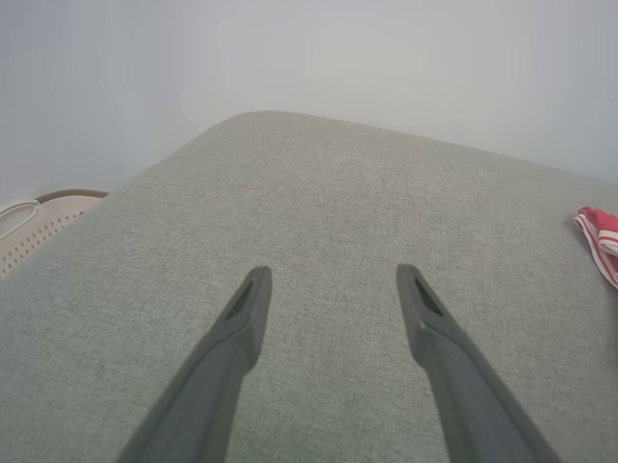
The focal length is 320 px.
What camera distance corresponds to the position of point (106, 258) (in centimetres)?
24.2

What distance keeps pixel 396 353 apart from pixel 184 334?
0.428 ft

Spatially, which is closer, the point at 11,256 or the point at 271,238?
the point at 271,238

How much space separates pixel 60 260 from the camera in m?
0.24

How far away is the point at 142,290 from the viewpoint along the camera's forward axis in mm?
221

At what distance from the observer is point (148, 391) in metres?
0.18

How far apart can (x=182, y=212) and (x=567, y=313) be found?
12.07 inches

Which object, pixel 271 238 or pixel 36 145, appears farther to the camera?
pixel 36 145

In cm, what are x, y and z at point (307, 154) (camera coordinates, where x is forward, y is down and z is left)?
(35.2, -8.6, 0.2)

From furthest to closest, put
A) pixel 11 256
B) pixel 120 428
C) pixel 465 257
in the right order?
pixel 11 256
pixel 465 257
pixel 120 428

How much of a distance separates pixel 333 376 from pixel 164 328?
4.24 inches

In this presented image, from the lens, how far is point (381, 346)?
0.20m

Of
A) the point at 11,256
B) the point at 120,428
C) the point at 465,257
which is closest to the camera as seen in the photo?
the point at 120,428

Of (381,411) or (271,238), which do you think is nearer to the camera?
(381,411)

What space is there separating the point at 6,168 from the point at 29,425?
0.55 metres

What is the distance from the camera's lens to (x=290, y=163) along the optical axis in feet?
1.11

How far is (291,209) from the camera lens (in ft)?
0.92

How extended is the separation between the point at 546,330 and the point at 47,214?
2.527ft

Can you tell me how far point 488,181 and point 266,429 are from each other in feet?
0.95

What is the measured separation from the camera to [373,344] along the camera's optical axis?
0.20 meters

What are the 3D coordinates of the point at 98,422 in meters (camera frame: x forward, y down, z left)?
(0.170, 0.099, 0.109)

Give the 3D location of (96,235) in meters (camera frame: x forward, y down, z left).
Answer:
(0.260, 0.003, 0.166)

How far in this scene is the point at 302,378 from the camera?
0.19 meters
